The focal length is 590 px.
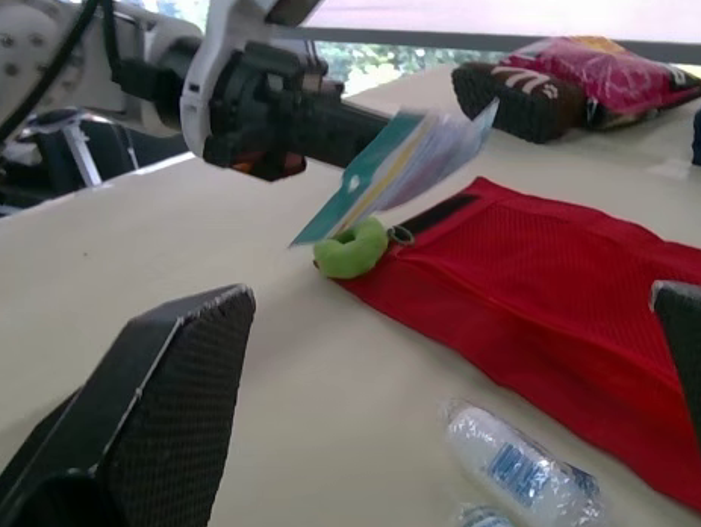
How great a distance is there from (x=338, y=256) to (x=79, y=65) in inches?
7.85

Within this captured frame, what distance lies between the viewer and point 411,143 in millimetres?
258

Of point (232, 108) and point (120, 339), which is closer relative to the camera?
point (120, 339)

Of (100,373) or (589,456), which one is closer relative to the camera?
(100,373)

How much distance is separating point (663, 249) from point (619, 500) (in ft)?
0.662

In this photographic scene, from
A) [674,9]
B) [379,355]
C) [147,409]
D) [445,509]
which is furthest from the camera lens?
[674,9]

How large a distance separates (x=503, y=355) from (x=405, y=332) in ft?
0.230

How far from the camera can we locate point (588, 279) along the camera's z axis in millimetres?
363

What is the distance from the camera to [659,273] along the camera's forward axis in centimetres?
35.8

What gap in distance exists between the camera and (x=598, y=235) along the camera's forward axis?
15.74 inches

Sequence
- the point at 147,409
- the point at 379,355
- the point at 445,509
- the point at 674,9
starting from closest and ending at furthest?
1. the point at 147,409
2. the point at 445,509
3. the point at 379,355
4. the point at 674,9

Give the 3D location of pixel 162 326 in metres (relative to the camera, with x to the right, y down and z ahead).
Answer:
(-0.024, 0.008, 0.077)

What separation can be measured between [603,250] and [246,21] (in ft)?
0.866

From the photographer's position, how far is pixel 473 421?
0.265 metres

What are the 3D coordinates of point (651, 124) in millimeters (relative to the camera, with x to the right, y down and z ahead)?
(315, -146, 596)

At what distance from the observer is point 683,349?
0.292 ft

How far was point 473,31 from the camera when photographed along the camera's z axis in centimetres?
101.0

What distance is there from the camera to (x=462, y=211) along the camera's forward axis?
1.575 ft

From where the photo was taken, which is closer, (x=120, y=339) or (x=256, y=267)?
(x=120, y=339)

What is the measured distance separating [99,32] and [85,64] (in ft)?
0.056

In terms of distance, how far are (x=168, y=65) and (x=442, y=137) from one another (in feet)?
0.484

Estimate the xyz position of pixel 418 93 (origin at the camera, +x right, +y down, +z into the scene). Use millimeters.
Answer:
(96, -237, 821)

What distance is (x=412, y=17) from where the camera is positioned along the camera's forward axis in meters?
1.103
